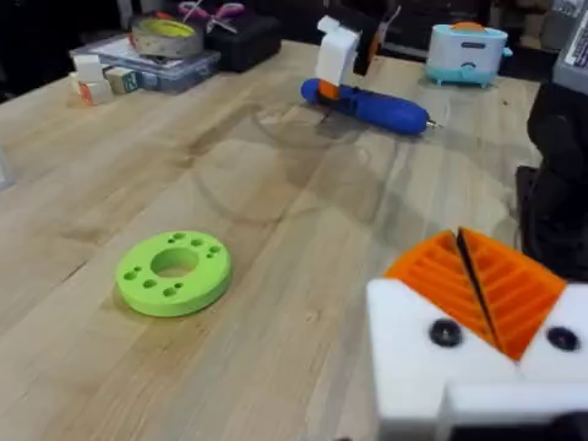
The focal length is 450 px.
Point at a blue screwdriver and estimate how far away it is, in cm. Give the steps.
Position in the image: (395, 114)
Edges: (363, 120), (373, 92)
Apparent span = sqrt((373 - 363)^2 + (120 - 92)^2) = 30 px
Actual span ≈ 4.1 cm
Depth = focal length * actual span / apparent span = 450 * 4.1 / 30 = 61.5 cm
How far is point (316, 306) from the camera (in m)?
0.37
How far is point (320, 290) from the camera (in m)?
0.38
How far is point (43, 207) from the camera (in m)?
0.44
